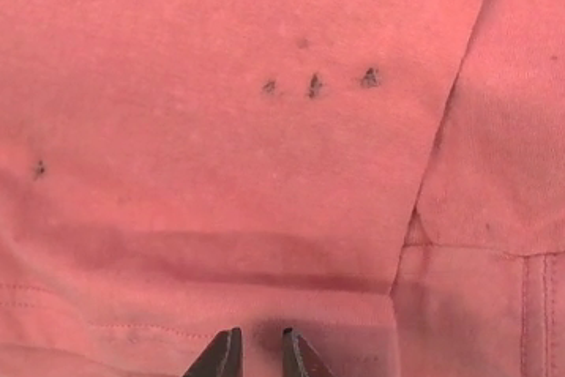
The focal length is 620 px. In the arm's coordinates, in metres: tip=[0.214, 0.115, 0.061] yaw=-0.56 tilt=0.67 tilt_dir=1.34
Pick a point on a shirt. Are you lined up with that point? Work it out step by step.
Shirt: at (144, 73)
Where the gripper would land if it went straight down: (288, 306)
Error right in the picture ≈ -0.045 m
Error up in the picture ≈ 0.066 m
Picture right, in the arm's axes = (cos(yaw), sin(yaw)) = (cos(-0.56), sin(-0.56)) = (0.847, -0.531)
Picture up, in the arm's axes = (-sin(yaw), cos(yaw)) = (0.531, 0.847)
Move = error right × picture right + error up × picture up = -0.045 × (0.847, -0.531) + 0.066 × (0.531, 0.847) = (-0.003, 0.080) m
New position = tip + move = (0.214, 0.115) + (-0.003, 0.080) = (0.211, 0.195) m
Distance to move = √((-0.003)² + 0.080²) = 0.080 m
Lined up (within 0.02 m)? 0.080 ≥ 0.02, so no
